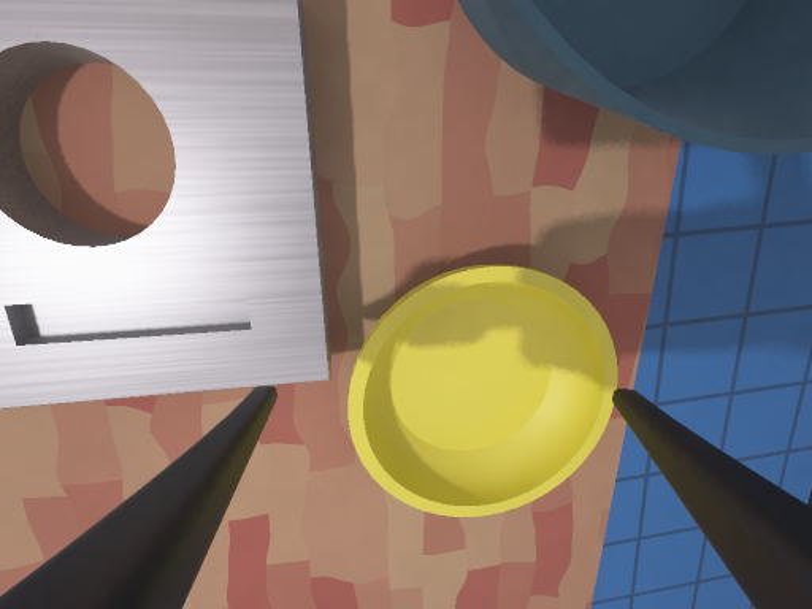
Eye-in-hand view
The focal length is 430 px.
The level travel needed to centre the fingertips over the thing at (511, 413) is 32 millimetres.
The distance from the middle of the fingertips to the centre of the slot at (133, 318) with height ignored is 86 millimetres.
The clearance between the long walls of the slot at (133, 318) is 12 millimetres.
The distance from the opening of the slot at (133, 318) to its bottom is 6 millimetres.
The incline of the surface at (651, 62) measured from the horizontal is 0°.
